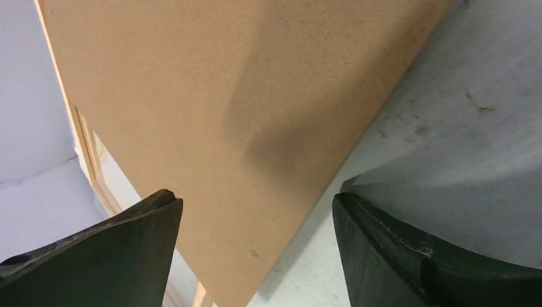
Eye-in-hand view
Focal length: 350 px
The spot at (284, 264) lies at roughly 22.3 centimetres from the camera.
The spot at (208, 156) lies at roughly 20.3 centimetres from the camera.
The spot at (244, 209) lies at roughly 19.8 centimetres from the camera.
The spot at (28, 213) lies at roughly 74.8 centimetres from the camera.
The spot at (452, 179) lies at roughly 11.1 centimetres from the camera.
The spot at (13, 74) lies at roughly 52.0 centimetres from the camera.
